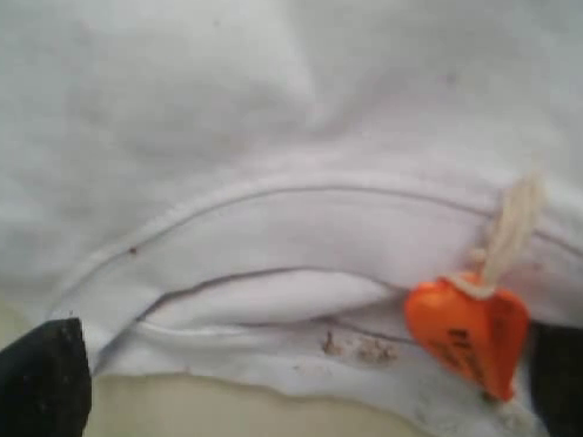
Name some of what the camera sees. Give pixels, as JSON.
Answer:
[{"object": "ribbed collar", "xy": [317, 237]}]

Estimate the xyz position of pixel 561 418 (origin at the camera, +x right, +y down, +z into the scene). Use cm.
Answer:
(5.0, 3.7, 10.9)

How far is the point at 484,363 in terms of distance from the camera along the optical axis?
101 millimetres

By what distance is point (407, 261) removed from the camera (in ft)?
0.35

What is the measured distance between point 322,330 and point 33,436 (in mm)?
56

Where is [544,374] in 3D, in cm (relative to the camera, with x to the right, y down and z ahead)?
(5.0, 3.1, 11.5)

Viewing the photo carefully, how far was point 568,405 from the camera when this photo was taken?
10.7 centimetres

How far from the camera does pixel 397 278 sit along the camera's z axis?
107mm

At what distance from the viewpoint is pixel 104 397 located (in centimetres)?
16.5

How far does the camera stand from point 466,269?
102 millimetres

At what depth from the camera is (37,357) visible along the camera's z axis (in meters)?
0.10

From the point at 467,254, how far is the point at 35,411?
7.9 cm

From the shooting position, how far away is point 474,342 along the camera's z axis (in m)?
0.10
